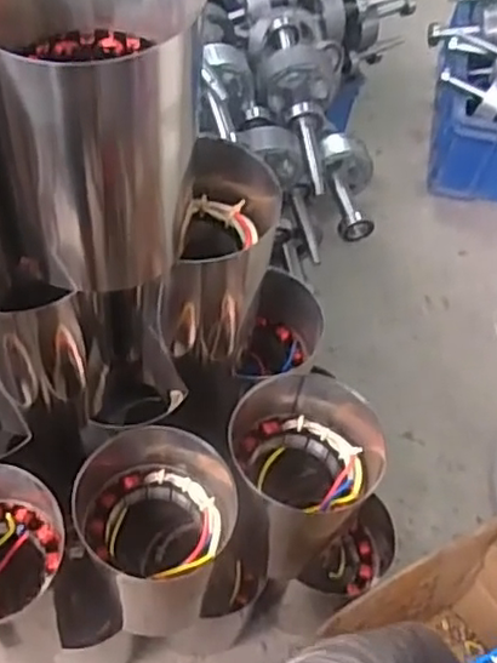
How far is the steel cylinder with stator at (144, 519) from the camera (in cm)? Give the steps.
Edge pixels: (156, 425), (156, 638)
Physical size ≈ 19.1 cm
Apparent size = 638 − 425 = 213 px
Focal length ≈ 750 px
Depth = focal length × physical size ÷ apparent size = 750 × 19.1 ÷ 213 = 67.3 cm
